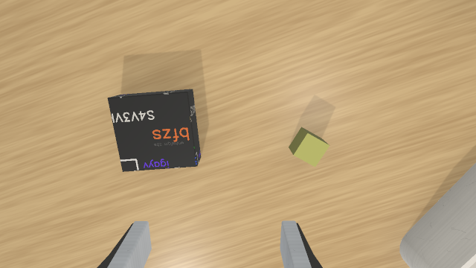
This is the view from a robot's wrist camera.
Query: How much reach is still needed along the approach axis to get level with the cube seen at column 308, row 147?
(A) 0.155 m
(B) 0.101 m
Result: (B) 0.101 m
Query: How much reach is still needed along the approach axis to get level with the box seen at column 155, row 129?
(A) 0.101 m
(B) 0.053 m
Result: (A) 0.101 m
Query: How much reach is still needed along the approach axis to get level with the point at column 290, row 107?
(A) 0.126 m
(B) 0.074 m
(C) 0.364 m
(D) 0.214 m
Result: (A) 0.126 m
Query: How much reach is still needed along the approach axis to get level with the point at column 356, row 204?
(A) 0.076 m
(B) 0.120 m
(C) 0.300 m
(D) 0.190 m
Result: (B) 0.120 m
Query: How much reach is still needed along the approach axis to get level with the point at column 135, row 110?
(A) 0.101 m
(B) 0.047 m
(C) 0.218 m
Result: (A) 0.101 m
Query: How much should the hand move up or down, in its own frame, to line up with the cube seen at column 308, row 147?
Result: 0.007 m up.
